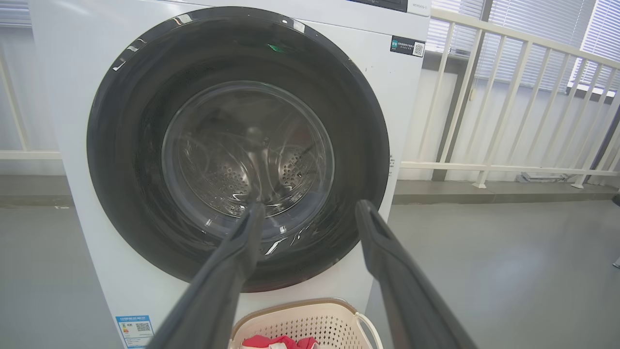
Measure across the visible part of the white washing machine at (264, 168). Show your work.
Physical size ≈ 61.3 cm
Opposite edges: (65, 168), (397, 168)
Apparent size = 397 - 65 = 332 px
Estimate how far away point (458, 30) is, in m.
1.388
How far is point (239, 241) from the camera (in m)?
0.084
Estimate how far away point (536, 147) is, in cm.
174.5
